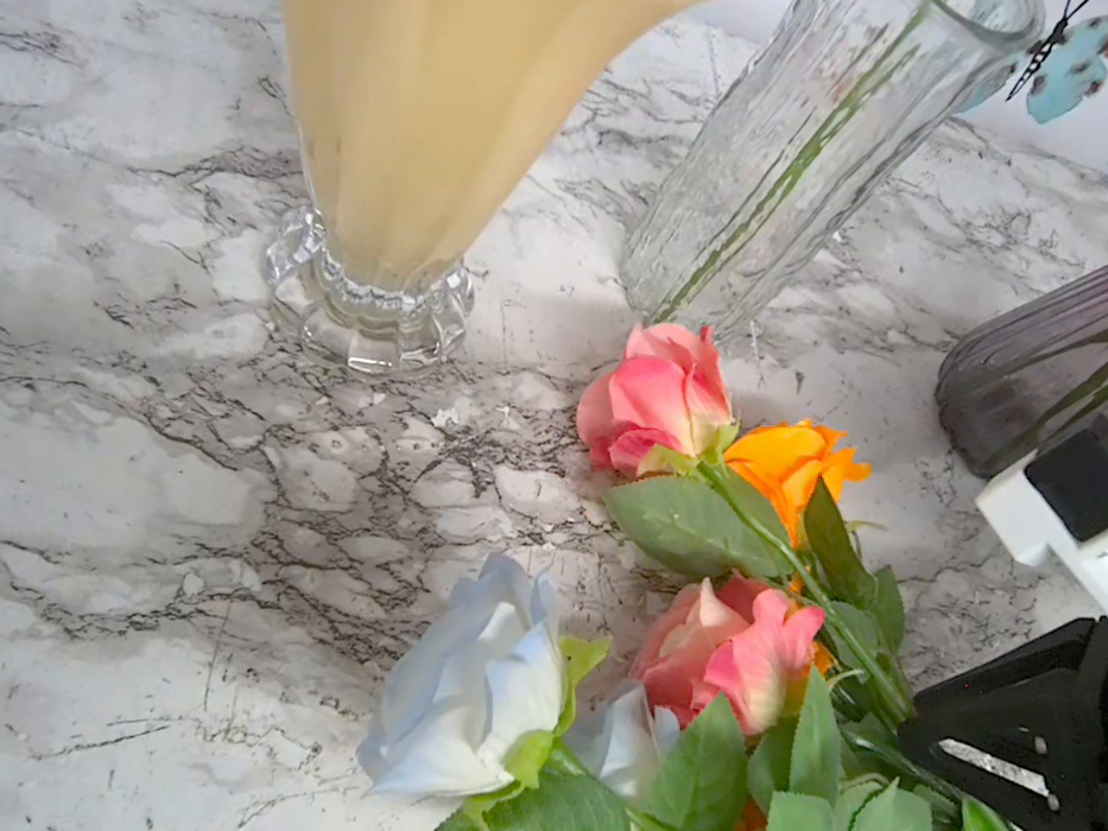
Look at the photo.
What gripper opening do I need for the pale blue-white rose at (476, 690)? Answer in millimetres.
46 millimetres.
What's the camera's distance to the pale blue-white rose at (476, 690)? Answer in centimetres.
21.3 centimetres.
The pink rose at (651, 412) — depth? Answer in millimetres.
308 millimetres.
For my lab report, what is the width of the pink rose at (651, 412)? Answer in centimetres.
6.6 centimetres.
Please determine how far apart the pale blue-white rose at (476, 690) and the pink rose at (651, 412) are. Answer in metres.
0.134 metres.
